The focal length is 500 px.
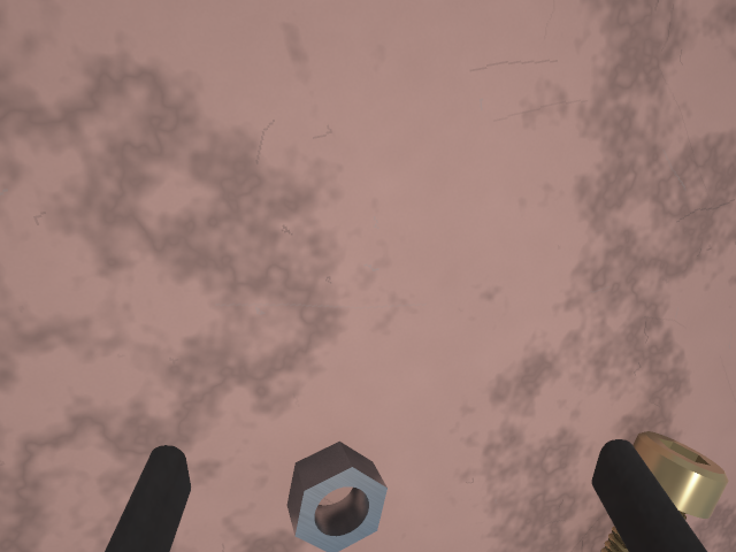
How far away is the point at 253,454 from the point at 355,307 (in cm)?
5.3

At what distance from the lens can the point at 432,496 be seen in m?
0.174

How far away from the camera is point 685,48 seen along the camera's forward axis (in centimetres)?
16.0

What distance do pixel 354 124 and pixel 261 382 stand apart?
7.6 cm

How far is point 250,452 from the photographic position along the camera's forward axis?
0.147m

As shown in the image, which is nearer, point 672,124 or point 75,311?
point 75,311

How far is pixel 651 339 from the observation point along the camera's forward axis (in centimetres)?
18.9

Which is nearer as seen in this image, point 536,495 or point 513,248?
point 513,248

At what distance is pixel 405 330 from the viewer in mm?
153

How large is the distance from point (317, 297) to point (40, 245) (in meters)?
0.068

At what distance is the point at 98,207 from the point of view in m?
0.118

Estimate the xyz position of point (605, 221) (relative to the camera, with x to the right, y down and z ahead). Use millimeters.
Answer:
(80, -18, 168)

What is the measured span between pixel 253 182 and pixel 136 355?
0.054 m

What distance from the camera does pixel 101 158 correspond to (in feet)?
0.379

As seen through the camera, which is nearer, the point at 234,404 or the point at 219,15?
the point at 219,15

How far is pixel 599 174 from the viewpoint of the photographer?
162 millimetres

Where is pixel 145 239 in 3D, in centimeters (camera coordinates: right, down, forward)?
(-5.5, -0.9, 12.3)
